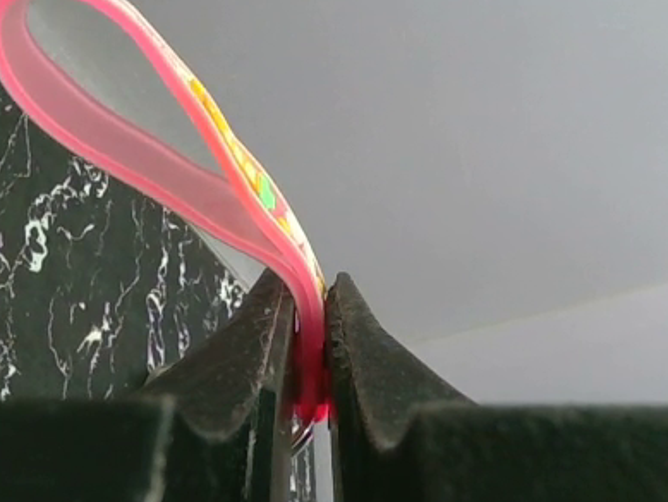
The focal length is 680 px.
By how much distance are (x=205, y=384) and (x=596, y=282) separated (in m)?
0.92

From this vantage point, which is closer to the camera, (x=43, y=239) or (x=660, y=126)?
(x=43, y=239)

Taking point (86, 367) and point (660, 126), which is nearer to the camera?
point (86, 367)

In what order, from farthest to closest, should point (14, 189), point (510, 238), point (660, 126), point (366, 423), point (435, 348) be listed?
point (435, 348) > point (510, 238) > point (660, 126) > point (14, 189) > point (366, 423)

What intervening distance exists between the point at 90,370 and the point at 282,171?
12.66 inches

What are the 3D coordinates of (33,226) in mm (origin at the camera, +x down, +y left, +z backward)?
(-19, 225, -497)

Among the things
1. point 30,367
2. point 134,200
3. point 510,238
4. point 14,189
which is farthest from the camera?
point 510,238

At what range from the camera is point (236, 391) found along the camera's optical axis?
8.4 centimetres

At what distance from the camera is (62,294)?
0.51 metres

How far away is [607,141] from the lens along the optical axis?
2.423 feet

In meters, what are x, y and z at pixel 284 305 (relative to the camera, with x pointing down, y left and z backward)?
(0.009, 0.009, -0.121)

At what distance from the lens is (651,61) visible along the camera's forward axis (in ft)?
2.16

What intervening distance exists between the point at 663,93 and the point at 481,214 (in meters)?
0.24

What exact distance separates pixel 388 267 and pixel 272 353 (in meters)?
0.79

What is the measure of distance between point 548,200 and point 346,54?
12.69 inches

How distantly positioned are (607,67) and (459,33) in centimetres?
15.8

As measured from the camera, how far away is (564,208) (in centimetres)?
81.8

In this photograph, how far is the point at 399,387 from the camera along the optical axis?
85mm

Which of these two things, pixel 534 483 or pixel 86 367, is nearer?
pixel 534 483

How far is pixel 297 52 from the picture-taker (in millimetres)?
635

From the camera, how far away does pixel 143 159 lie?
4.84 inches

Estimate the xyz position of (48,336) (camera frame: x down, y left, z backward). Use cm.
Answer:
(6.1, 20.4, -48.2)

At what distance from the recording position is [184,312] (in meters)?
0.69
